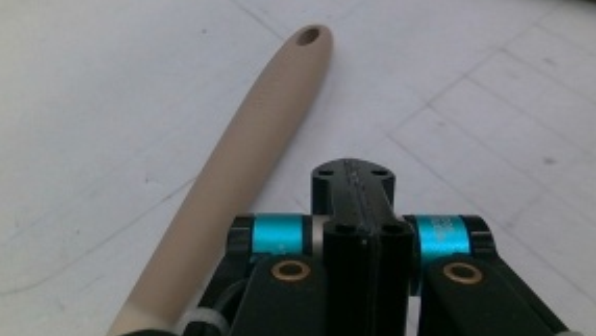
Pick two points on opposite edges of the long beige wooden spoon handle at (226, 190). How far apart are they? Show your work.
True size ≈ 1.8 cm
Edge pixels: (200, 175), (248, 204)
Apparent size = √((248 − 200)² + (204 − 175)²) = 56 px
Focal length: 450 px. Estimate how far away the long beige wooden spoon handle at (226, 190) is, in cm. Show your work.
Depth = focal length × true size / apparent size = 450 × 1.8 / 56 = 14.5 cm
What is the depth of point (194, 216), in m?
0.132
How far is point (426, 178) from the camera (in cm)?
14.4
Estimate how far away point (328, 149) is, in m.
0.156
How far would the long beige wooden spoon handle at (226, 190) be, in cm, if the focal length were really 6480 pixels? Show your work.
Depth = focal length × true size / apparent size = 6480 × 1.8 / 56 = 208.3 cm
